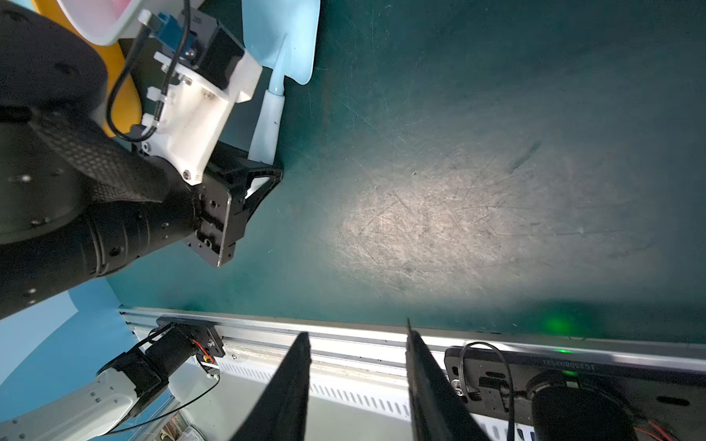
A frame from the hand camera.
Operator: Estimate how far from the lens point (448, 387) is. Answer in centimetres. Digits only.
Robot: 7.4
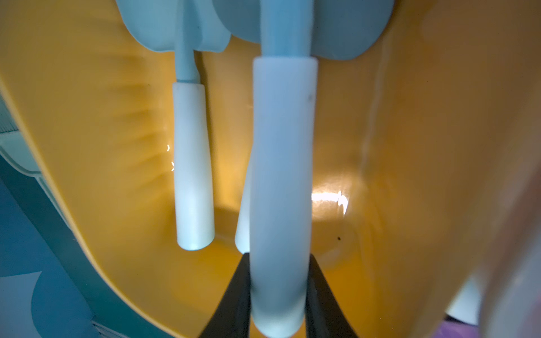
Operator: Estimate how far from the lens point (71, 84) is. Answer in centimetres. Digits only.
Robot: 8.9
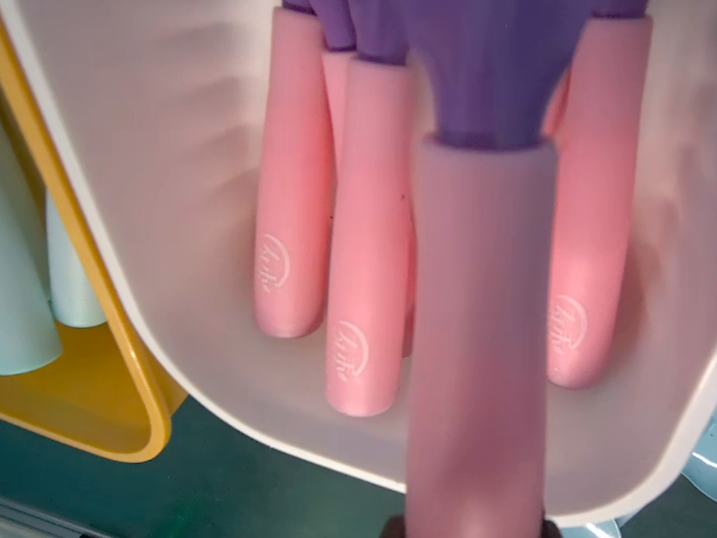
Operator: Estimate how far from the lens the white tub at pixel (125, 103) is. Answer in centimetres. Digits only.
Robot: 13.7
